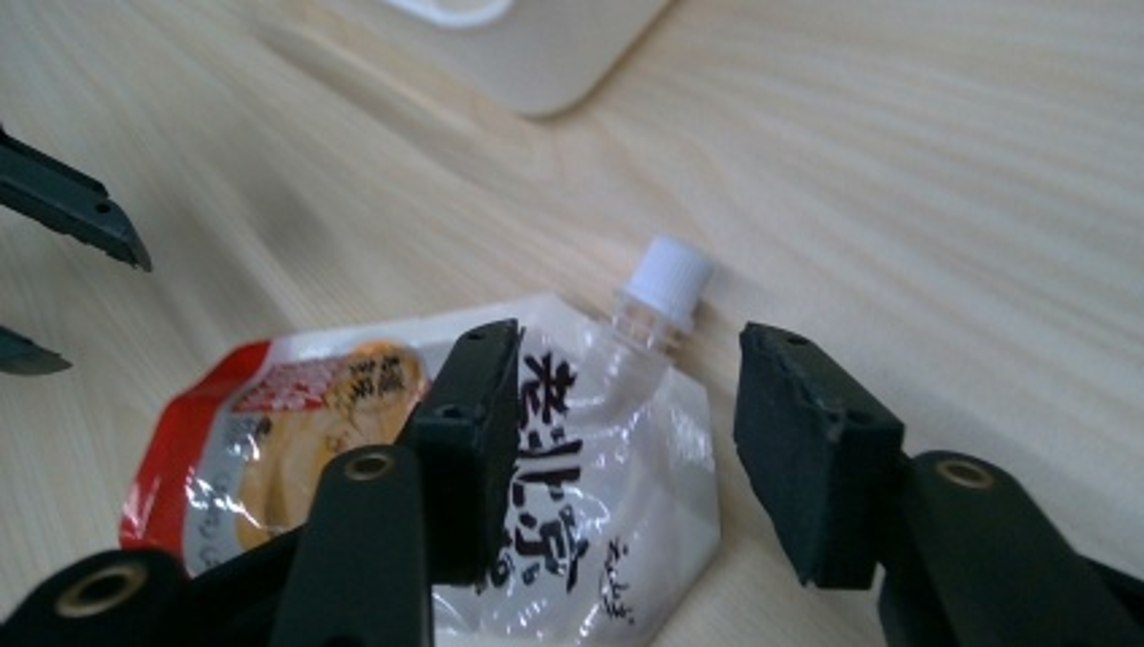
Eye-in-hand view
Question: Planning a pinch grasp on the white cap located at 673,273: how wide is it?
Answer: 1.6 cm

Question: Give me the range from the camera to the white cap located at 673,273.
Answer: 14.1 cm

